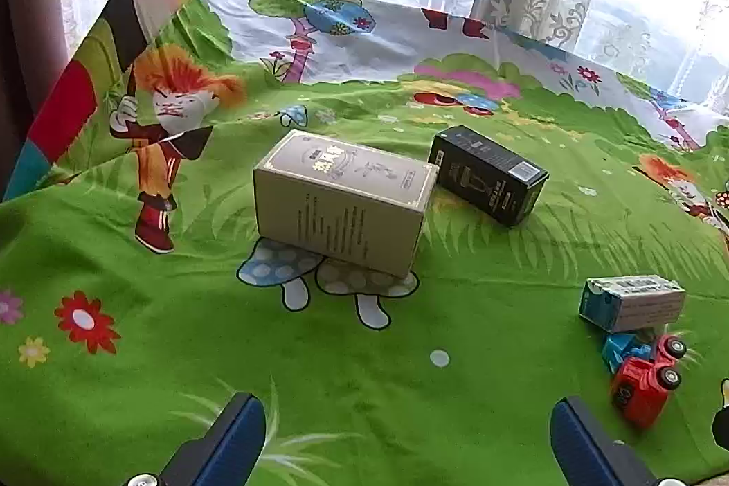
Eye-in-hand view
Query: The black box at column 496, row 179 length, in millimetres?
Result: Around 87 millimetres, longest side.
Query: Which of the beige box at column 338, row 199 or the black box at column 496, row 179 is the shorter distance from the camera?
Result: The beige box is nearer.
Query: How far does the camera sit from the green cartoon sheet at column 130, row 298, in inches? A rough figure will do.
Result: That's 7 inches.
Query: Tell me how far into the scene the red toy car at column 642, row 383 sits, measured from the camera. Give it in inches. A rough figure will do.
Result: It's roughly 8 inches from the lens.
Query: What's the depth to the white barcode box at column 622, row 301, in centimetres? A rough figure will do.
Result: Around 23 centimetres.
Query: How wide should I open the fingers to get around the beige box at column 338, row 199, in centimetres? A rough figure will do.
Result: I'd estimate 7 centimetres.
